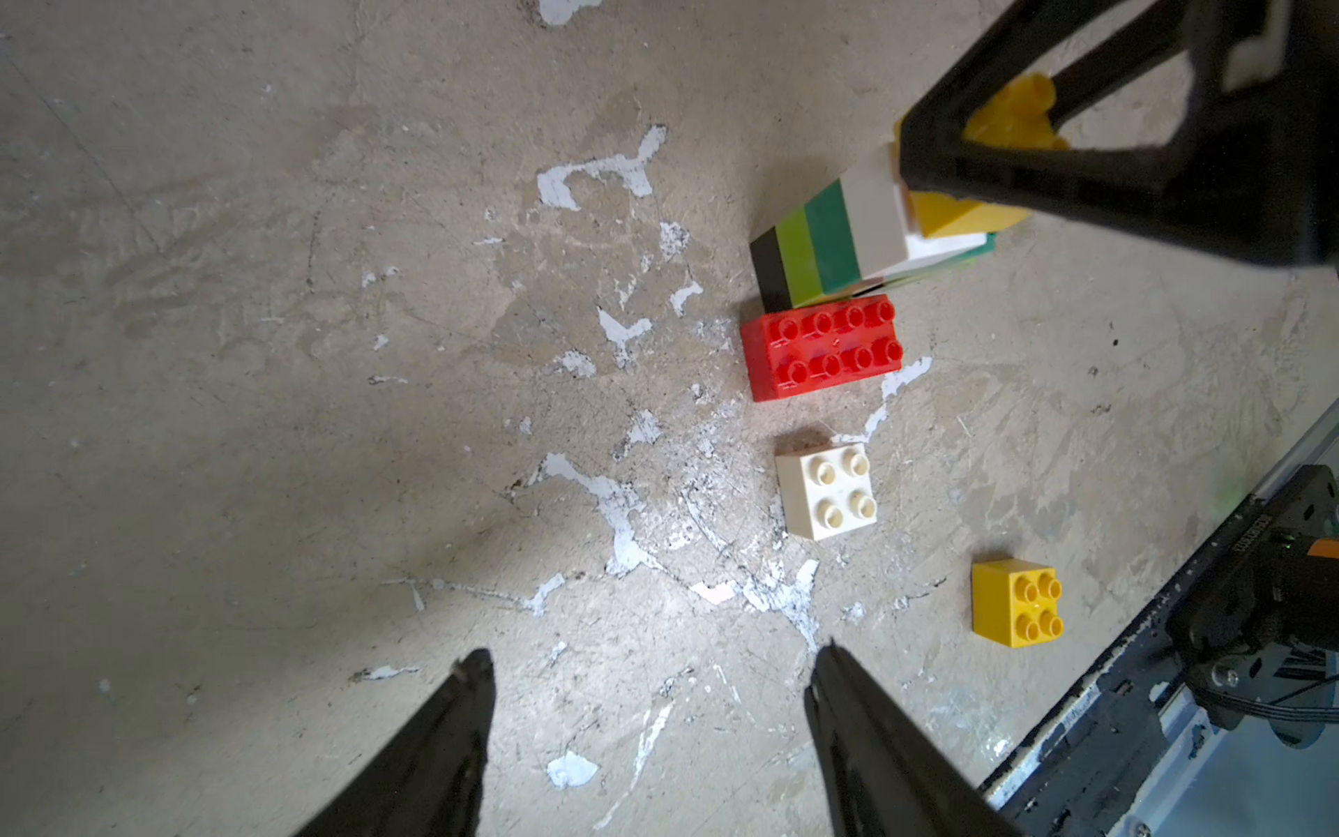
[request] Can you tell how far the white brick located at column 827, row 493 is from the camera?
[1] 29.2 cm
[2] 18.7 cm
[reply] [2]
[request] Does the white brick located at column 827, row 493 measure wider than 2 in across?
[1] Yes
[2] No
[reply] [2]
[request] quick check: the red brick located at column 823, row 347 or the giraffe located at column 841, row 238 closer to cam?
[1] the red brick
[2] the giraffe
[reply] [2]
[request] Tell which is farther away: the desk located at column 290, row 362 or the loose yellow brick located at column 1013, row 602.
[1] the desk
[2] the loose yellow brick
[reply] [2]
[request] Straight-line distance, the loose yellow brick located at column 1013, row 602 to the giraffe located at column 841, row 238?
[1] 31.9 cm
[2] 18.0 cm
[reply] [2]
